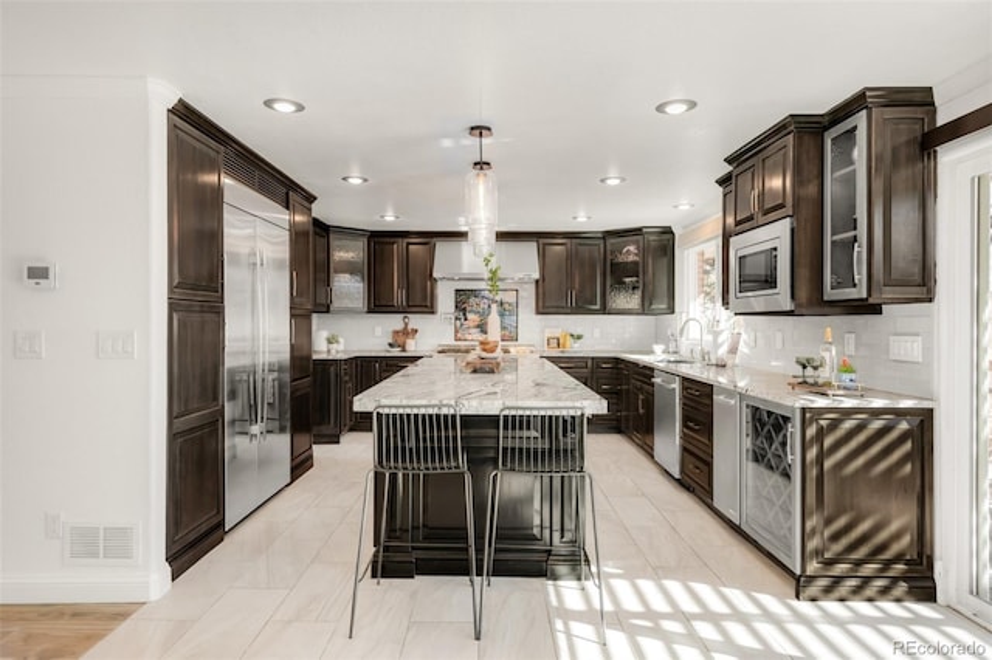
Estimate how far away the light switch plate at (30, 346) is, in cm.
284.8
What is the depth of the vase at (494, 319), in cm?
434.0
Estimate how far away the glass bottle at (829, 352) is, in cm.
332.2
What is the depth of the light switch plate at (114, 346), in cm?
287.1
